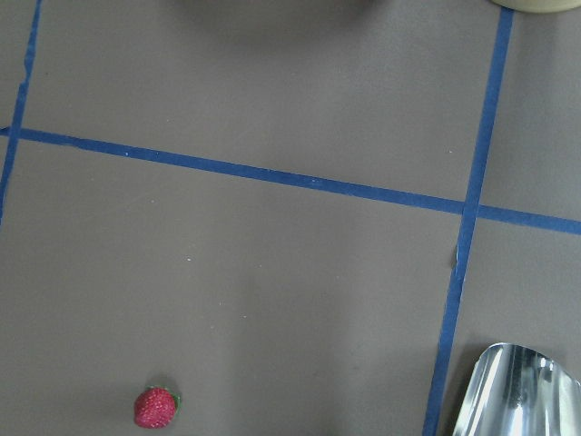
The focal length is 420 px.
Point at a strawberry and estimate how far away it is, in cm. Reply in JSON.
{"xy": [156, 407], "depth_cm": 32.9}
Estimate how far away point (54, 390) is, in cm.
36.5
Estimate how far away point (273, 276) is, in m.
0.343
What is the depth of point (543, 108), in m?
0.318
